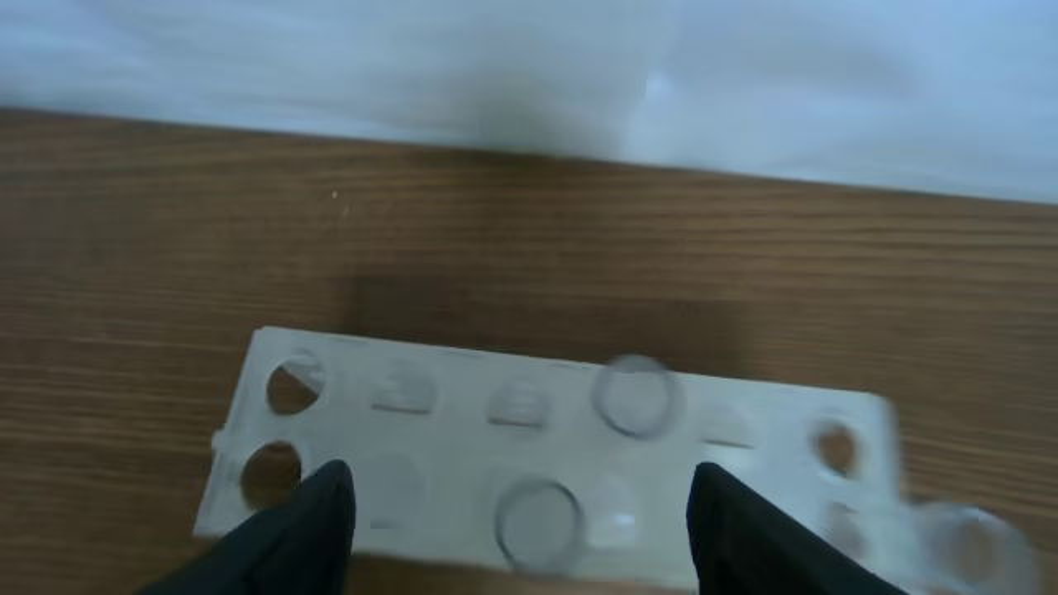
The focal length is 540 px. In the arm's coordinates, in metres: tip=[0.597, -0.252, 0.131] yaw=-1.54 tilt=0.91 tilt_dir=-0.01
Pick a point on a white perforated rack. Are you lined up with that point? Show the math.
White perforated rack: at (465, 428)
Going straight down, the gripper lands at: (510, 514)
Error right in the picture ≈ -0.012 m
Error up in the picture ≈ 0.021 m
Picture right, in the arm's axes = (cos(yaw), sin(yaw)) = (cos(-1.54), sin(-1.54)) = (0.031, -1.000)
Picture up, in the arm's axes = (-sin(yaw), cos(yaw)) = (1.000, 0.031)
Move = error right × picture right + error up × picture up = -0.012 × (0.031, -1.000) + 0.021 × (1.000, 0.031) = (0.021, 0.013) m
Goal = tip + move = (0.597, -0.252) + (0.021, 0.013) = (0.618, -0.239) m
Distance to move = √(0.021² + 0.013²) = 0.025 m
Lined up (within 0.02 m)? 0.025 ≥ 0.02, so no
